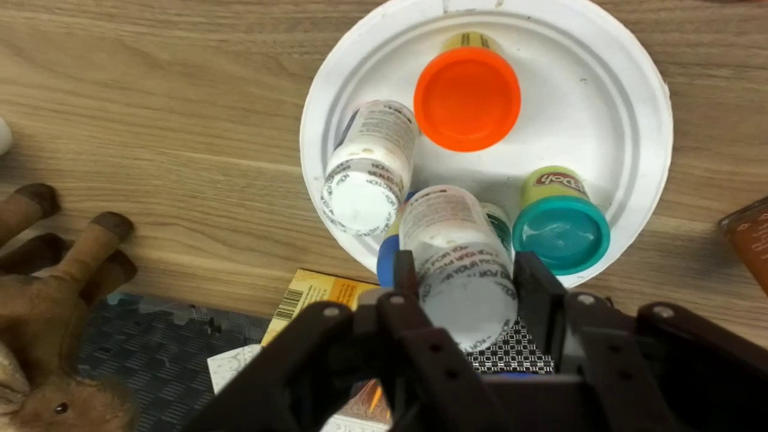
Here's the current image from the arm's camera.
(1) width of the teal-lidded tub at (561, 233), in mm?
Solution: 47 mm
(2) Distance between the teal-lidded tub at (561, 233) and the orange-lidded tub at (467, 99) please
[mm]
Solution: 92 mm
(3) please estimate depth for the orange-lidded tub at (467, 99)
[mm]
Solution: 210 mm
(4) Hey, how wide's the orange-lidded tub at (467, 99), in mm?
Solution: 51 mm
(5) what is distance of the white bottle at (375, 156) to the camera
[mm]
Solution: 218 mm
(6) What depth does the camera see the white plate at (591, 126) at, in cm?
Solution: 25.7 cm
